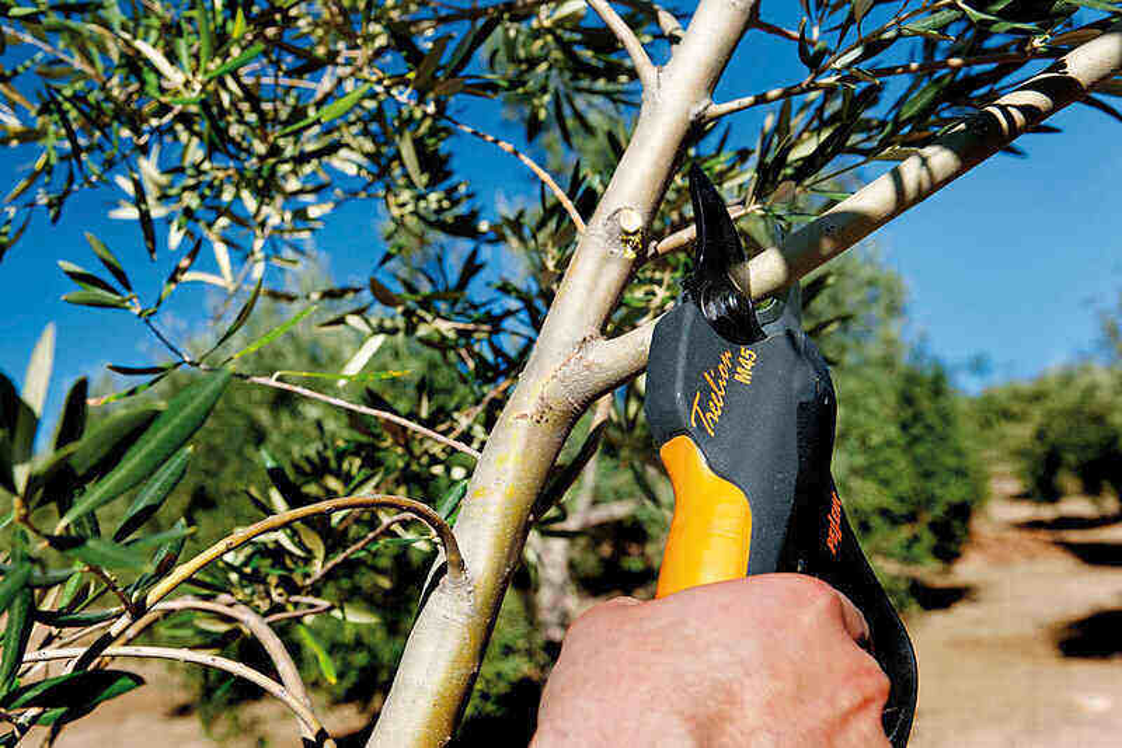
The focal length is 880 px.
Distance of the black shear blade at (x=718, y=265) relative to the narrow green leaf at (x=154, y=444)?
About 7.0 inches
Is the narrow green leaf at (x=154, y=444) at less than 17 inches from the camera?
Yes
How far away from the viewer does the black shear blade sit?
About 11.5 inches
